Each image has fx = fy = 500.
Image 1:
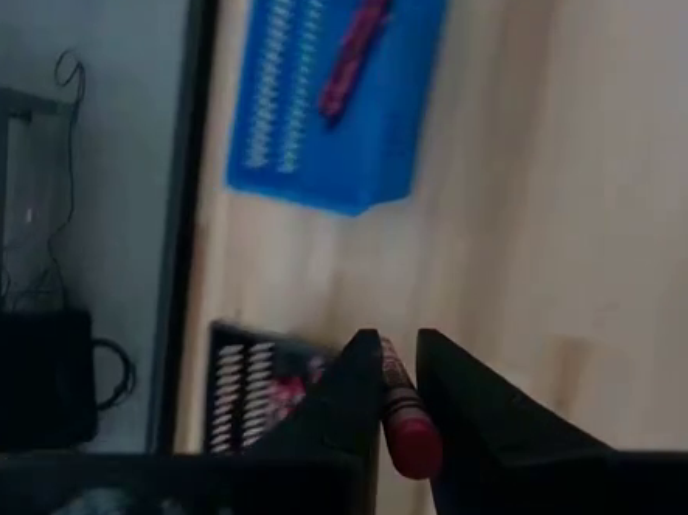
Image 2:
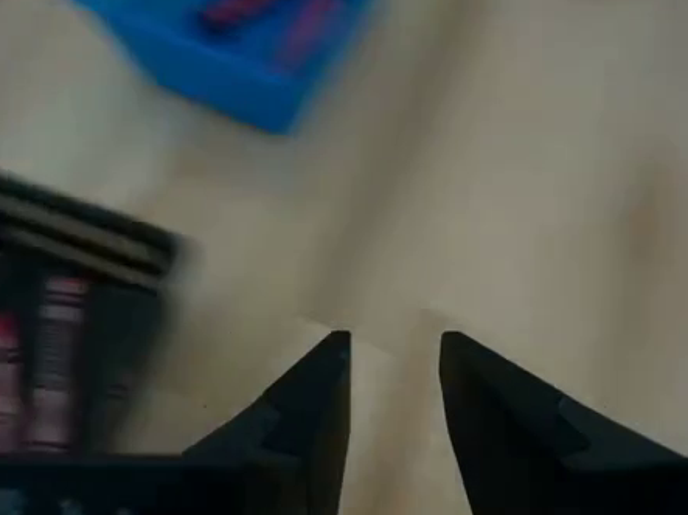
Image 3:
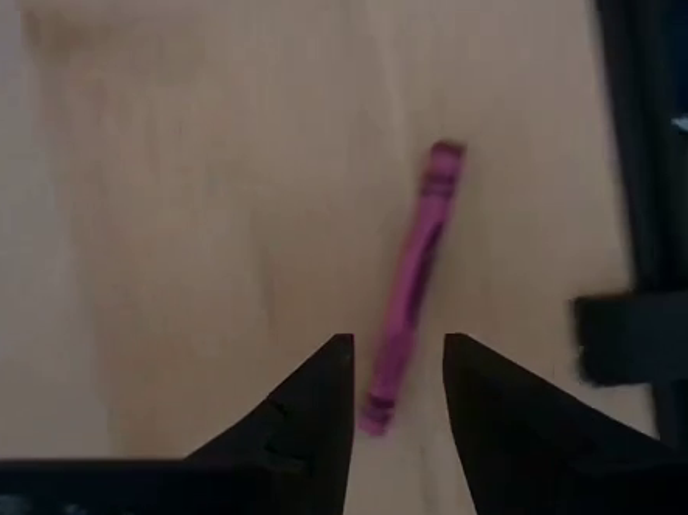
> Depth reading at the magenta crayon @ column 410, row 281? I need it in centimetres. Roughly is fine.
14 centimeters
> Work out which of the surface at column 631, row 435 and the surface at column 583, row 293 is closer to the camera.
the surface at column 631, row 435
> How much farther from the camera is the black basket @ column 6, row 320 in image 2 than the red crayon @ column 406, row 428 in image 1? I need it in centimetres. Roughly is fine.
14 centimeters
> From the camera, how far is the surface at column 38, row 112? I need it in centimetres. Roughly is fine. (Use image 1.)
107 centimeters
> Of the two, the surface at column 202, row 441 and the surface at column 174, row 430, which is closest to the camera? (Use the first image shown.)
the surface at column 202, row 441
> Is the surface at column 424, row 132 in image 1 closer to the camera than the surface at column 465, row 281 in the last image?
no
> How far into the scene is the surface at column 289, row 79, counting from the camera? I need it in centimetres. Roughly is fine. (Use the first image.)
33 centimeters
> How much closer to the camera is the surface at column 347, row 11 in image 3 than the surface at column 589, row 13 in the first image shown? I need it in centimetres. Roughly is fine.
10 centimeters
